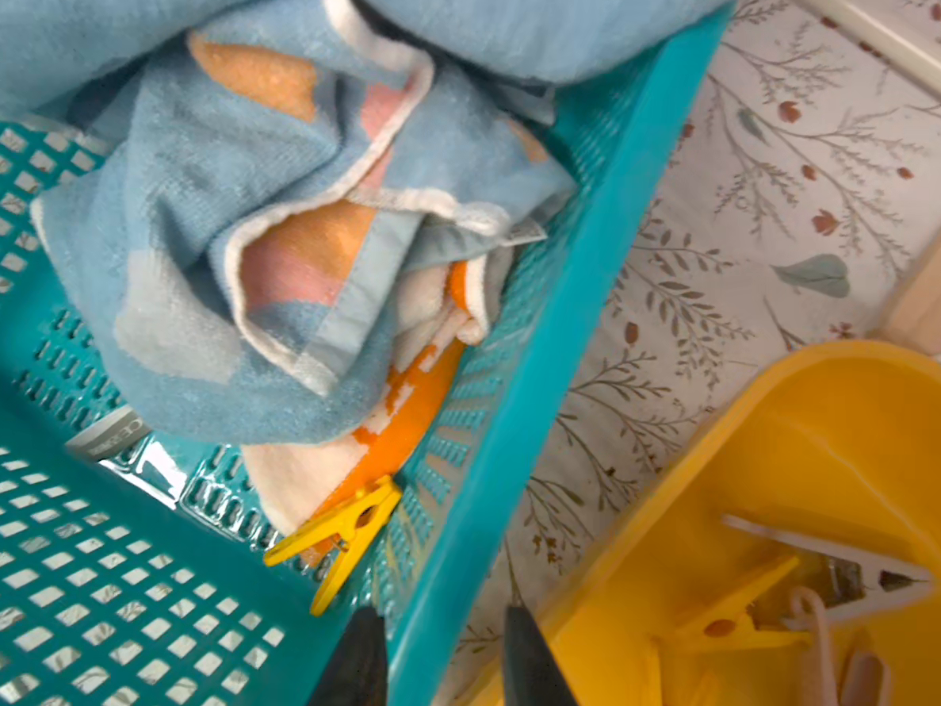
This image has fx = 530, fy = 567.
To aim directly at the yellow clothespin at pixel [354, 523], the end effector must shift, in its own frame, down.
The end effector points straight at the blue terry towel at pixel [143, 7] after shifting 8.0 centimetres to the left and 9.8 centimetres up.
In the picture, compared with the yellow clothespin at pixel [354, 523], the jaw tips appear lower.
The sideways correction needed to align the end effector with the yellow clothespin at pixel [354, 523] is 3.6 centimetres to the left.
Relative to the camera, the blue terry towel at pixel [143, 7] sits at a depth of 14.0 centimetres.
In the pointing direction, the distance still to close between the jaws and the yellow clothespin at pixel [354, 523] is 9.6 centimetres.
